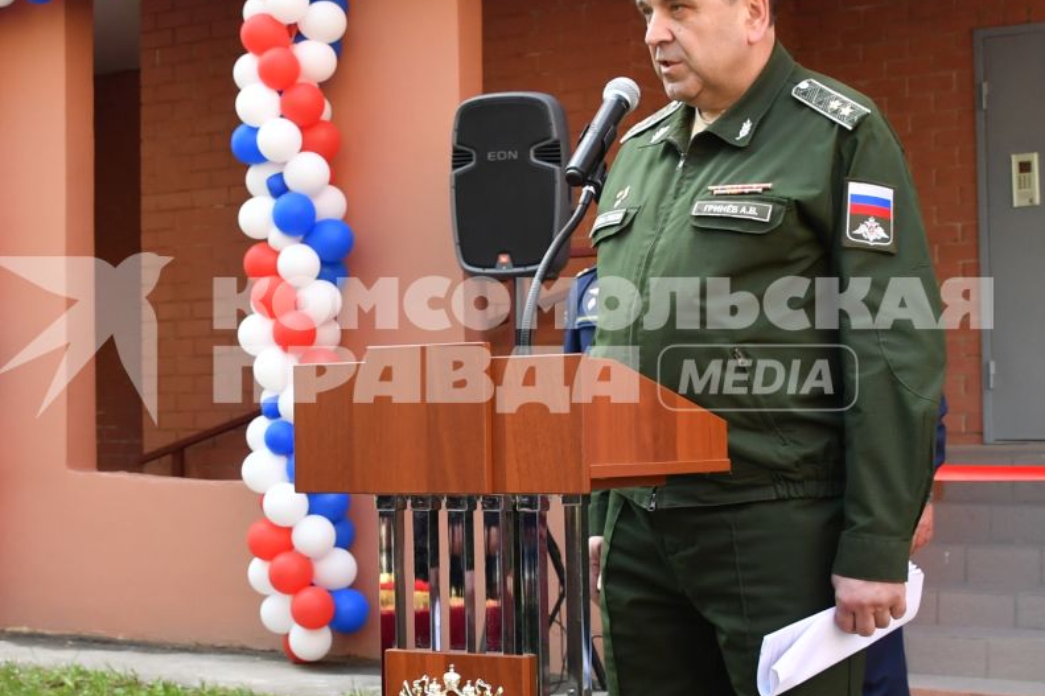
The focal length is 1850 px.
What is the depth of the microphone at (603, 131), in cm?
316.2
